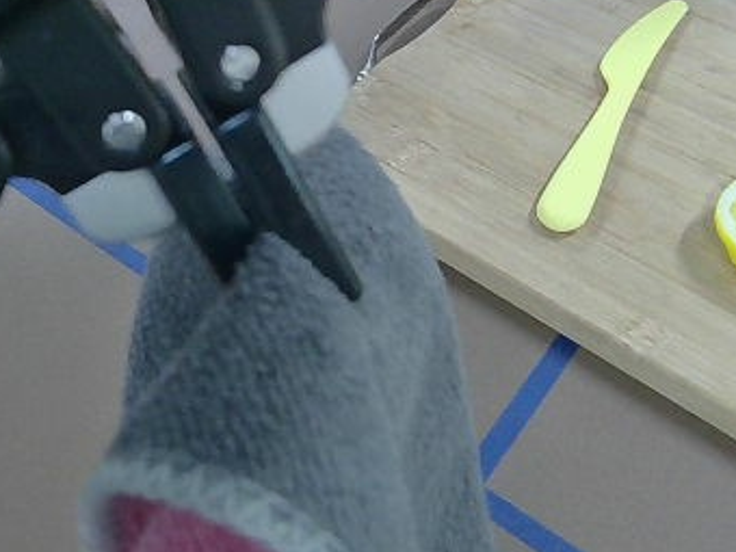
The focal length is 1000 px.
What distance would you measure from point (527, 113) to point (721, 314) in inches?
5.31

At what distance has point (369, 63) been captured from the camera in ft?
1.75

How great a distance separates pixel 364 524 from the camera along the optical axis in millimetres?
137

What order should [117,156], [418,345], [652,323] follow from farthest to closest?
1. [652,323]
2. [418,345]
3. [117,156]

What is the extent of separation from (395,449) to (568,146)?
360mm

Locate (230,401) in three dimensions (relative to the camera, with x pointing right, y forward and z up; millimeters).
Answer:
(-19, 137, -17)

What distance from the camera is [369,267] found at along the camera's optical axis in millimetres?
167

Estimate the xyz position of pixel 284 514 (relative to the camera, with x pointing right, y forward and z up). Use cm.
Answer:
(-1.1, 13.1, -3.1)

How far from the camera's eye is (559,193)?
0.46 meters

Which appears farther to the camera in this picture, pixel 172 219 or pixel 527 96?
pixel 527 96

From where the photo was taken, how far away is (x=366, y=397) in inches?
5.76

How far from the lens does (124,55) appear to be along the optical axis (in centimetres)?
12.3

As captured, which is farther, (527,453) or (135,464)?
(527,453)

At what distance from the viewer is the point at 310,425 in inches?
5.42

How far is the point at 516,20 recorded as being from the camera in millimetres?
541

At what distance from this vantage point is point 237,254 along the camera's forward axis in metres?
0.15

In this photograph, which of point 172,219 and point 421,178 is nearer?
point 172,219

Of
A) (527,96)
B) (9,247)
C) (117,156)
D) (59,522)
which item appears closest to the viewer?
(117,156)

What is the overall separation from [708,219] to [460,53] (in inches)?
5.97

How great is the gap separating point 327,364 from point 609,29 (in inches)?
17.26

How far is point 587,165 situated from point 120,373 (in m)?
0.23

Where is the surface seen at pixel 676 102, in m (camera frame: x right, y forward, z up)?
(0.149, 0.504, 0.085)

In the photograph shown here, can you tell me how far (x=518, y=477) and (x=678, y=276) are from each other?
0.11 m
